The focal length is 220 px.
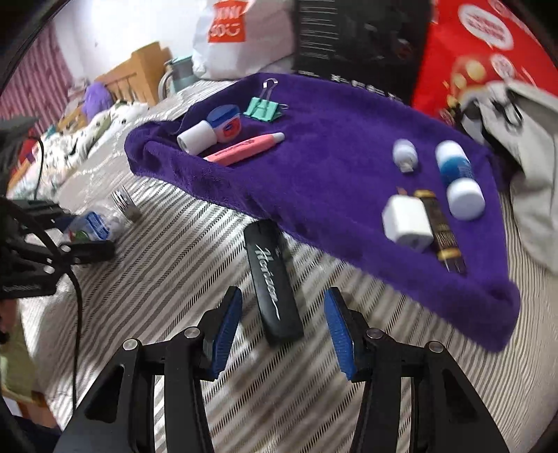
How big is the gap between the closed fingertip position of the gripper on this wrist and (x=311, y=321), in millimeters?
24

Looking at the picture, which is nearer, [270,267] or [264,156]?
[270,267]

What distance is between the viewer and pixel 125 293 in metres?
0.126

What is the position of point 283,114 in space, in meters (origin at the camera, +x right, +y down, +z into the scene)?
(-0.001, -0.146, 0.227)

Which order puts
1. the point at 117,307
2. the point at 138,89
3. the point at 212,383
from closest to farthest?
the point at 212,383 → the point at 117,307 → the point at 138,89

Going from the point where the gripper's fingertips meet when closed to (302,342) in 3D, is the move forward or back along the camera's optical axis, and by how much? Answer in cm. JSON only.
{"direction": "back", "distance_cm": 1.9}

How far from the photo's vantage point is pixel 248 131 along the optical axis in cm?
21.1

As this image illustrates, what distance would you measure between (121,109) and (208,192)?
137.7cm

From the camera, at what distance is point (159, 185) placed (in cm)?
18.3

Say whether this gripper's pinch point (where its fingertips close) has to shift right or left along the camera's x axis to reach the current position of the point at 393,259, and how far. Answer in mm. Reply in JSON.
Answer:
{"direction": "right", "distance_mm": 55}

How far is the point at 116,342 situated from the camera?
4.10 inches

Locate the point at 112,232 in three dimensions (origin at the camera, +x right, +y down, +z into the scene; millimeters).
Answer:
(-149, -4, 142)

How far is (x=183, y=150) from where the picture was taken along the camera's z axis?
180 mm

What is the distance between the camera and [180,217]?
160 millimetres

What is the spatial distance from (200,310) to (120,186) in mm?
187

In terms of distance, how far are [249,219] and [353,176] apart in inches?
3.67

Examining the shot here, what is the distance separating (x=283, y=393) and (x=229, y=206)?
0.428 feet

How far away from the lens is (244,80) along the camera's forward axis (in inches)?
9.29

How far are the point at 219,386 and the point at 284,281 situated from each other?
0.243 ft

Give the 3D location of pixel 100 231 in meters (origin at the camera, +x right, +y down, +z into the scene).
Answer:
(-0.152, -0.004, 0.129)

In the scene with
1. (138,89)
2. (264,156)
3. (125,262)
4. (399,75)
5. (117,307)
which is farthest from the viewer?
(138,89)

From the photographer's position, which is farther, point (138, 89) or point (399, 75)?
point (138, 89)

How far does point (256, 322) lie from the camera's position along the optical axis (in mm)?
117

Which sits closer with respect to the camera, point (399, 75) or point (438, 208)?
point (438, 208)

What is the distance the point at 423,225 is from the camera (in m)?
0.110

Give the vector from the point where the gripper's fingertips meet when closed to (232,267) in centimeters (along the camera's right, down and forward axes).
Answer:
(-3.5, -1.6, 0.7)

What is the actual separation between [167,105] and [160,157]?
0.255m
